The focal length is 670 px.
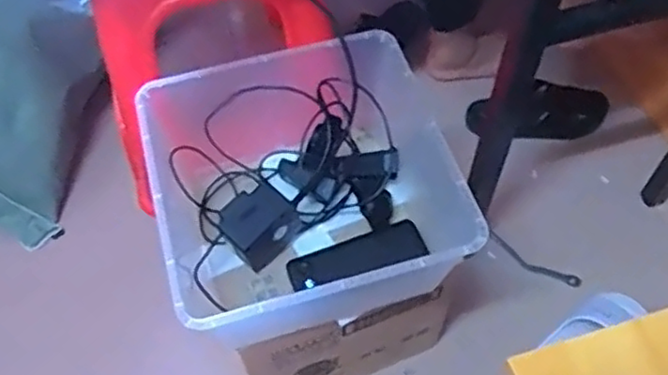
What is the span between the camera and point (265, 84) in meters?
0.797

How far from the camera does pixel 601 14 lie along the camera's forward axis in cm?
70.1

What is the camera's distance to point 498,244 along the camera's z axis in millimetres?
1114

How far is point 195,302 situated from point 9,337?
89.1 cm

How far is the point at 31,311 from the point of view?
1.417m

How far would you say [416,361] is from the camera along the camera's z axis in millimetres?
1013

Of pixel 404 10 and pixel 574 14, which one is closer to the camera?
pixel 574 14

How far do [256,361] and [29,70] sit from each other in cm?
68.8

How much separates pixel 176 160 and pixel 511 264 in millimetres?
583

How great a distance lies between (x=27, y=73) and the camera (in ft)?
3.731

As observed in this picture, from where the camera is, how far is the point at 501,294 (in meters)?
1.059

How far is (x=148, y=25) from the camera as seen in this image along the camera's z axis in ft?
2.953

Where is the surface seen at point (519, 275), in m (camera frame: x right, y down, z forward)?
(0.298, 0.141, 1.081)

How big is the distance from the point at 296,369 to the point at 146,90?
1.283ft

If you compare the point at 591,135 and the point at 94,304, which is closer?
the point at 591,135

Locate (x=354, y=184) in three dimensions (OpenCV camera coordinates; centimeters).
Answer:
(2.4, -0.4, 81.1)

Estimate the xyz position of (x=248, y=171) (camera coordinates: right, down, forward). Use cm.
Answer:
(-10.7, -2.0, 83.4)

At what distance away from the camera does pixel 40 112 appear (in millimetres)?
1172

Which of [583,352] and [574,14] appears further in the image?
[574,14]

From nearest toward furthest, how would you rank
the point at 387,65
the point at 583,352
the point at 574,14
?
the point at 583,352 → the point at 574,14 → the point at 387,65

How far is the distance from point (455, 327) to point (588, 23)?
1.714 feet

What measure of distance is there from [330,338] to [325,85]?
0.303 metres

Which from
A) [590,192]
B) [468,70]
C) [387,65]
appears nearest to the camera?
[387,65]
